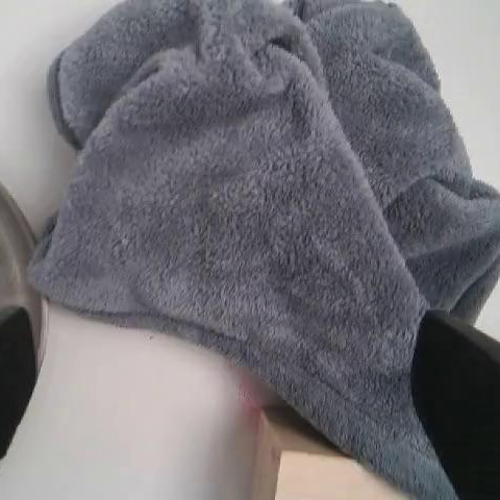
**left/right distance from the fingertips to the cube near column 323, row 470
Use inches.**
1.9 inches to the right

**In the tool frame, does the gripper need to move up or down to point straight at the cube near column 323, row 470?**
down

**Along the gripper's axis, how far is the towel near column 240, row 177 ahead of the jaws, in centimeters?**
12.9 centimeters

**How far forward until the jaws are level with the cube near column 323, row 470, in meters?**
0.086 meters

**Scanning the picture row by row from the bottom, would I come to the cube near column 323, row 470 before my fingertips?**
yes

